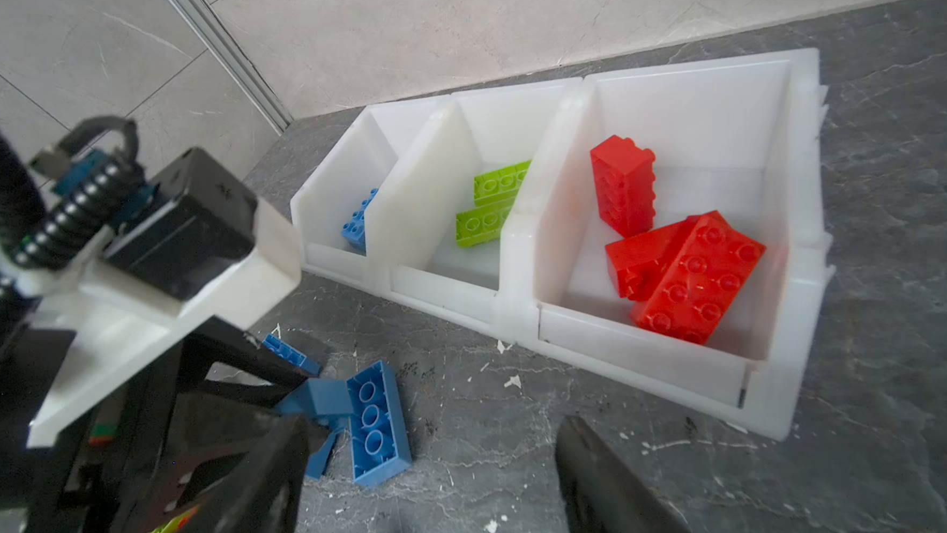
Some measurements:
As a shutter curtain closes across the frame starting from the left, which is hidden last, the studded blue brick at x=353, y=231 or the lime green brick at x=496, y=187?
the lime green brick
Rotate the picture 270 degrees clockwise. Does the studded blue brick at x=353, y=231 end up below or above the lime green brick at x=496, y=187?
below
